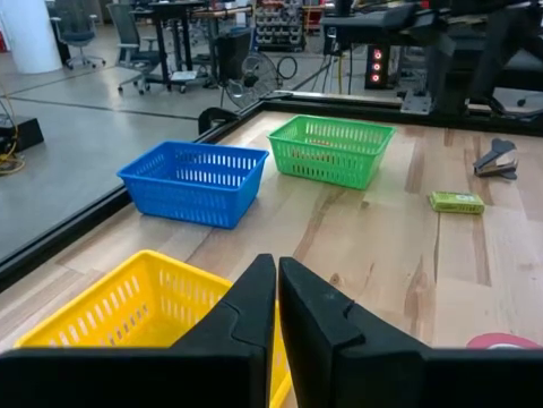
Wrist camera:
Query: Moving sideways, through which edge could the yellow tray at [141, 306] leave the frame only after the longer trip: left or right?
Result: right
Query: If this photo were placed immediately to the left of another photo, would the yellow tray at [141, 306] be closer to the join than to this photo's outer edge?
Result: no
